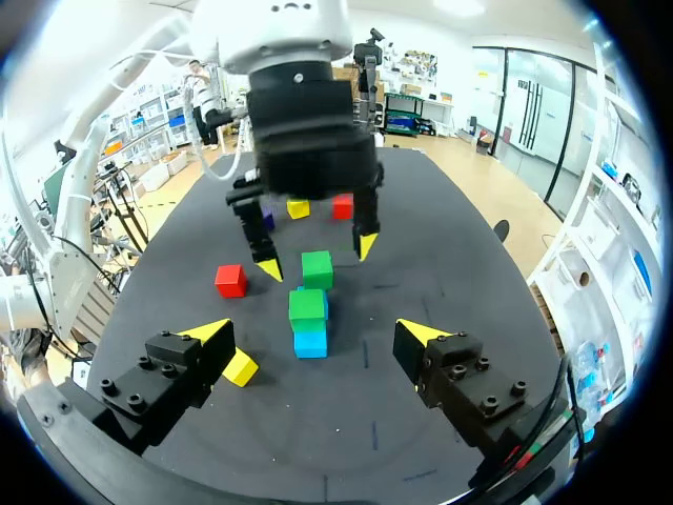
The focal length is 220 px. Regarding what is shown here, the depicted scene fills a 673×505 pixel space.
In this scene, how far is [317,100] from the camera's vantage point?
0.377ft

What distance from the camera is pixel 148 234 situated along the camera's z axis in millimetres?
1557

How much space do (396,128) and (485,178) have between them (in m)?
1.757

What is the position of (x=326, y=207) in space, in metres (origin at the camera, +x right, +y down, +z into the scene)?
(0.008, -0.067, 0.401)

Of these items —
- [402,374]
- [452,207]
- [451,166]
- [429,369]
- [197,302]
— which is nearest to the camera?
[429,369]

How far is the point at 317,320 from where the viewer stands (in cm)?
18.1

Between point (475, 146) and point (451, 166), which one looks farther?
point (475, 146)

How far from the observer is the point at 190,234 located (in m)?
0.356

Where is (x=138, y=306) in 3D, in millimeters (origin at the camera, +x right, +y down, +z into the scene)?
(-275, 93, 239)

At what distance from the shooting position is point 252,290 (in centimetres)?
26.9

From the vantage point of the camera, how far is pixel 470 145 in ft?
11.263

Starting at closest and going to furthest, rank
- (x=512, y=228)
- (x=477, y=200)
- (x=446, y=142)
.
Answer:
1. (x=512, y=228)
2. (x=477, y=200)
3. (x=446, y=142)

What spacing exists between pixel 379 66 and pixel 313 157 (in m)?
4.454

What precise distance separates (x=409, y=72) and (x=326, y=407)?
4.752 m

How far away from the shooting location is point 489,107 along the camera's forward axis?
2792 mm

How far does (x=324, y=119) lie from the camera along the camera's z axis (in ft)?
0.393

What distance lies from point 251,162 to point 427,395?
634mm

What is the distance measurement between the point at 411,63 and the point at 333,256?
4.619 meters

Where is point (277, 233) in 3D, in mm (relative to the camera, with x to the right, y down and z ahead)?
(-72, -19, 352)

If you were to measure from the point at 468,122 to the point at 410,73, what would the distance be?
166.5cm

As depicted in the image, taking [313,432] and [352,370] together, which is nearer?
[313,432]

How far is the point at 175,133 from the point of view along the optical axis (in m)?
3.149

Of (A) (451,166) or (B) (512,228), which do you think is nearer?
(B) (512,228)
